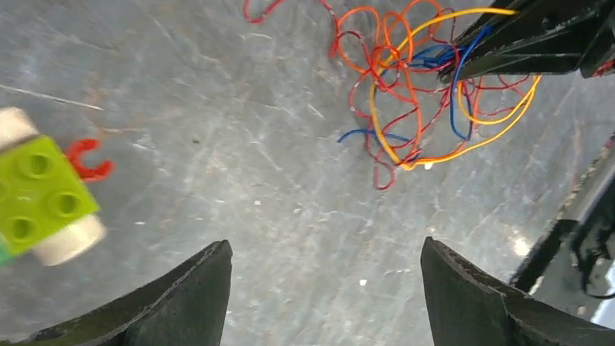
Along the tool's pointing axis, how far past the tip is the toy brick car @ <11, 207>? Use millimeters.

10

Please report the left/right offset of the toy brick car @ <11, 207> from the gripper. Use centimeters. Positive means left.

10.7

